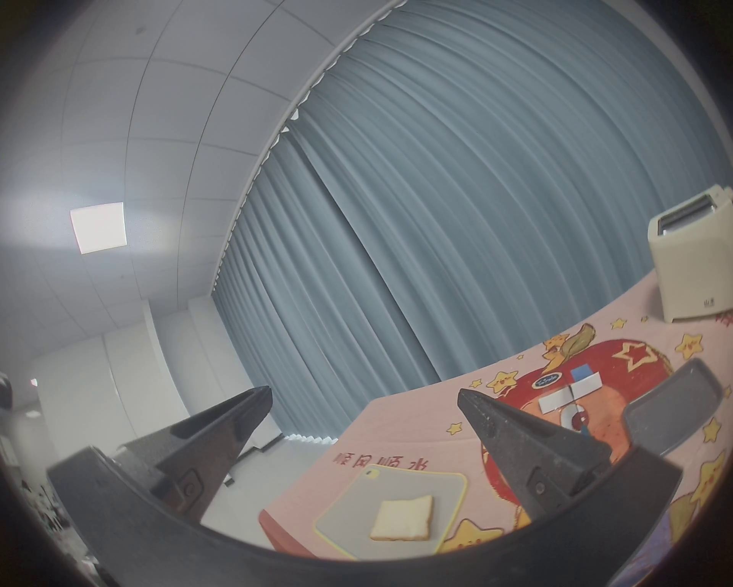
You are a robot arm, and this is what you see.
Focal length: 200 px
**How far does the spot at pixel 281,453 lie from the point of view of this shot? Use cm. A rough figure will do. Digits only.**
222

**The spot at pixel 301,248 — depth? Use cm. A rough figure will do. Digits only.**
151

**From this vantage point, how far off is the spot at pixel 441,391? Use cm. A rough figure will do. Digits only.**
54

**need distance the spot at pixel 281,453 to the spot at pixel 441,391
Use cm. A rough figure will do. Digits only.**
298

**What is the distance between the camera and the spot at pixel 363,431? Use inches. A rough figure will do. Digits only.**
22

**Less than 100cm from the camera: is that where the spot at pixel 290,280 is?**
no

